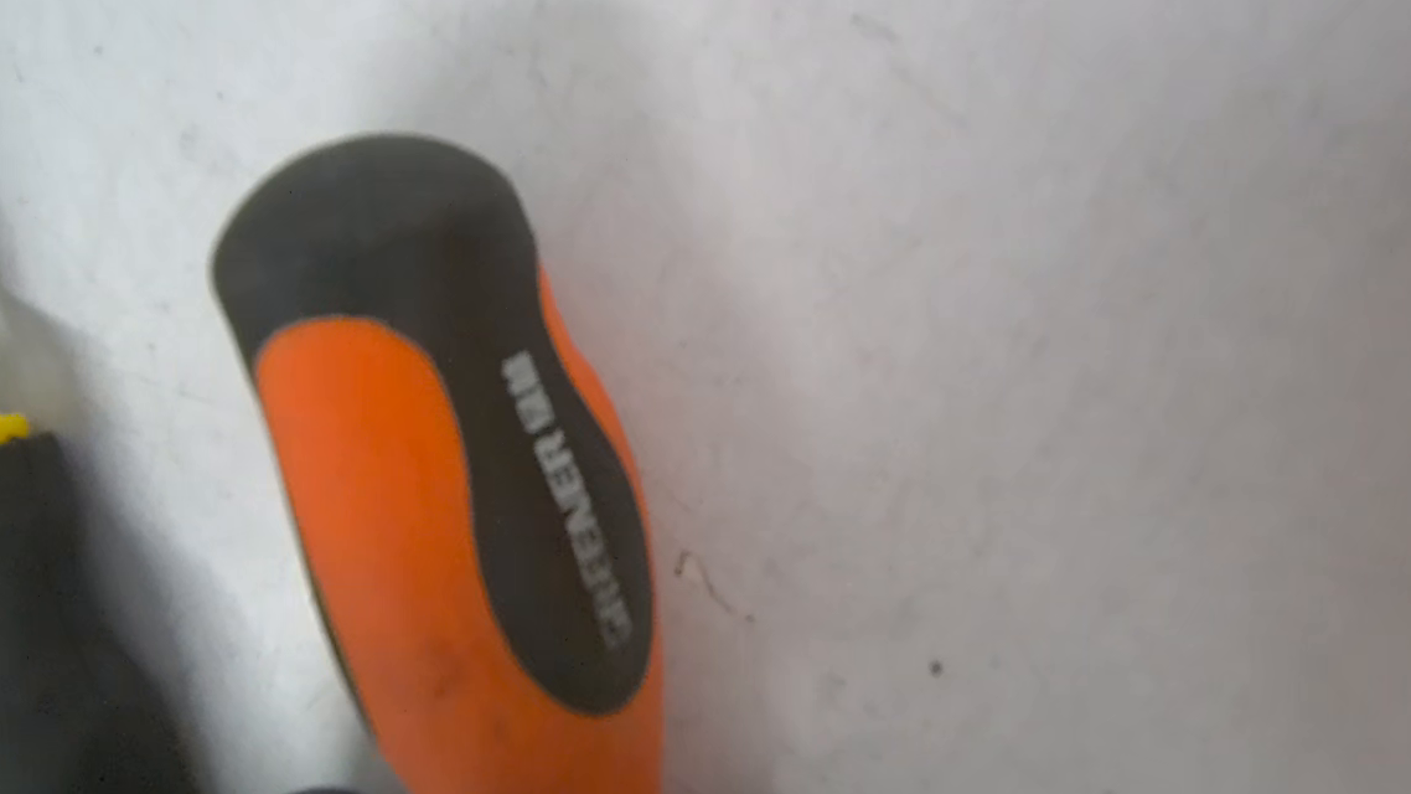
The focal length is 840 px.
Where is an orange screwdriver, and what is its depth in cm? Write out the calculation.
Pixel: (444, 520)
Opposite edges: (355, 697), (656, 597)
Apparent size = sqrt((656 - 355)^2 + (697 - 597)^2) = 317 px
Real size: about 2.6 cm
Distance = focal length * real size / apparent size = 840 * 2.6 / 317 = 6.9 cm
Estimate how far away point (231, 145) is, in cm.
9.0
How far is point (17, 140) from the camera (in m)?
0.096
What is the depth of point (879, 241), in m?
0.079
